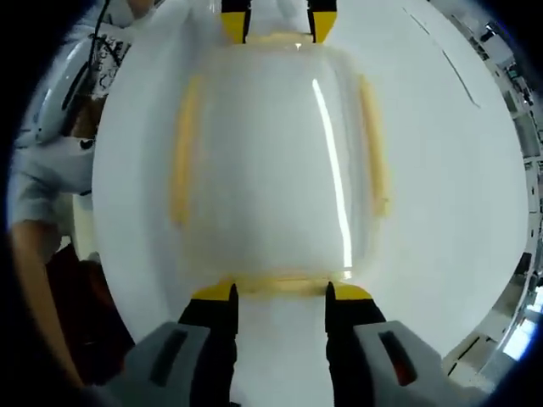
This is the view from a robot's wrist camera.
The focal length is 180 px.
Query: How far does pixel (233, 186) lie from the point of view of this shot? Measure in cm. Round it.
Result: approximately 12 cm
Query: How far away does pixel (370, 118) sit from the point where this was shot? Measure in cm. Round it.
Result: approximately 12 cm
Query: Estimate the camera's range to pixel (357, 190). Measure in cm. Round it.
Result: approximately 12 cm
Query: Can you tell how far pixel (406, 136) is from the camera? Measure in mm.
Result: approximately 121 mm
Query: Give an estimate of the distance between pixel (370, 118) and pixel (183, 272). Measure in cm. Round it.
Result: approximately 19 cm
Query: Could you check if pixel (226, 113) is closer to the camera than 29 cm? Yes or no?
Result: yes
